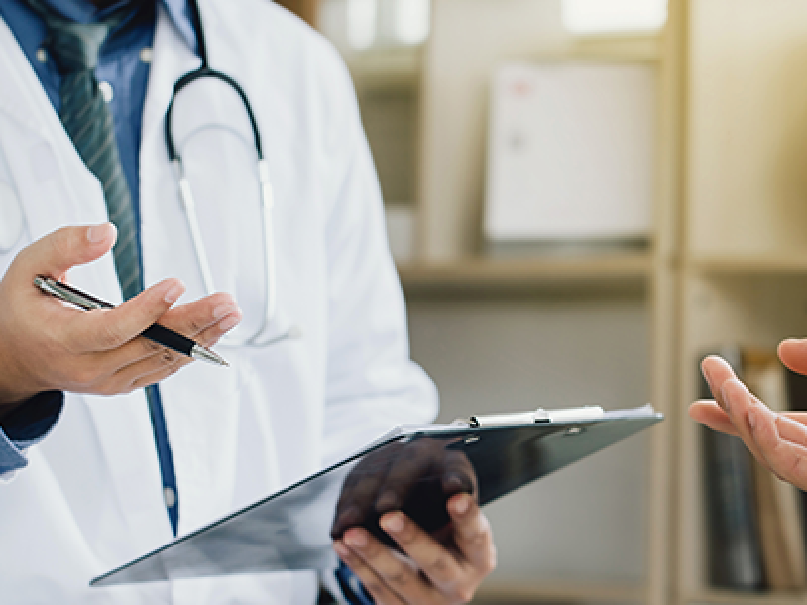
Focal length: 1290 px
Query: Is the black pen @ (149, 332) nearer the camera than the spot at pixel (211, 221) is?
Result: Yep.
Query: Measure how far the black pen @ (149, 332) and the clipboard clip @ (536, 417) are from each other. No need to be exact.
Result: 24 cm.
Query: Find the distance between the clipboard clip @ (536, 417) and the camera. No need to be exact.
Result: 80 cm.
Query: Tell me how far into the scene the clipboard @ (385, 488) sits, measured from the camera. No need to be exact.
Result: 86 cm.
Query: Estimate the true distance between the clipboard @ (385, 488) and the spot at pixel (284, 209). No need to be exact.
Result: 38 cm.
Query: Measure the spot at pixel (211, 221) to the spot at pixel (12, 94), straight line. No need to be exact.
Result: 19 cm.
Query: Tell me which of the spot at pixel (12, 94) and the spot at pixel (284, 209) sits nearer to the lens.
Result: The spot at pixel (12, 94).
Query: Tell me how far into the scene the spot at pixel (108, 163) sits, measured from the camera. No need to be exact.
Result: 100 cm.
